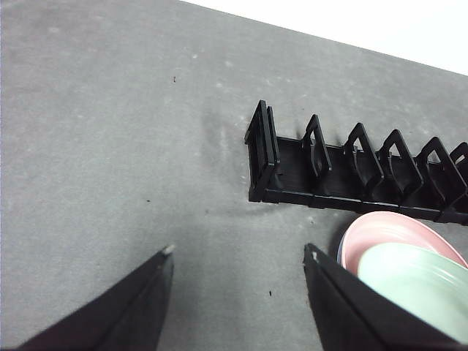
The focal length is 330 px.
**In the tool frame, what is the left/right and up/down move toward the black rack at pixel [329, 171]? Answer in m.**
Right: 0.114 meters; down: 0.073 meters.

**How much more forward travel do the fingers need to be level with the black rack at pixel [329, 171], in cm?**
About 29.6 centimeters.

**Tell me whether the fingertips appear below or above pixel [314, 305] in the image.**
Above.

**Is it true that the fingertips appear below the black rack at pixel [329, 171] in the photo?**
Yes.

